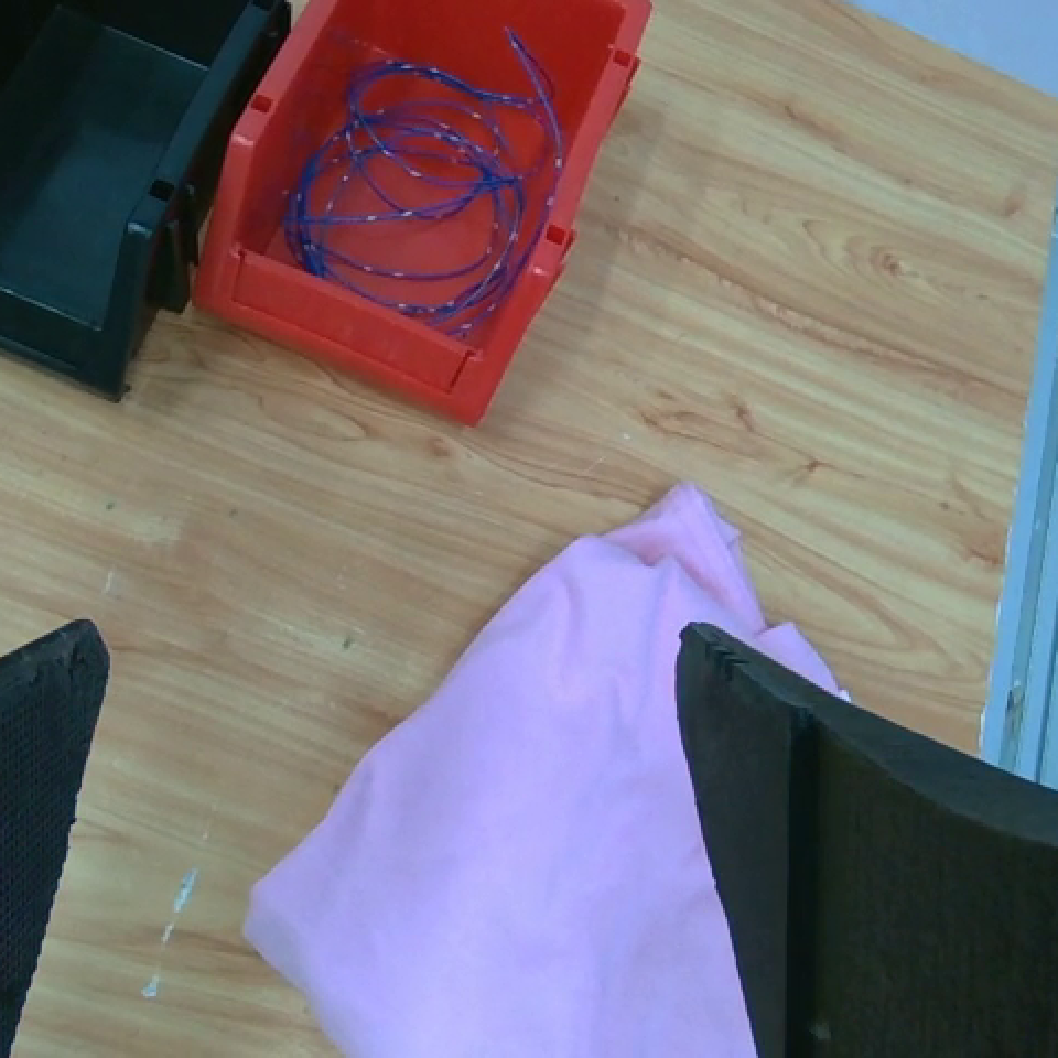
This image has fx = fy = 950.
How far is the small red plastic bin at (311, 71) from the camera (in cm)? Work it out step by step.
True size ≈ 12.0 cm
Edges: (259, 86), (574, 219)
Apparent size = sqrt((574 - 259)^2 + (219 - 86)^2) = 342 px
Depth = focal length * true size / apparent size = 950 * 12.0 / 342 = 33.3 cm
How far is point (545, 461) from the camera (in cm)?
39.9
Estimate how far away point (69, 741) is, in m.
0.133
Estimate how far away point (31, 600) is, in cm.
34.5
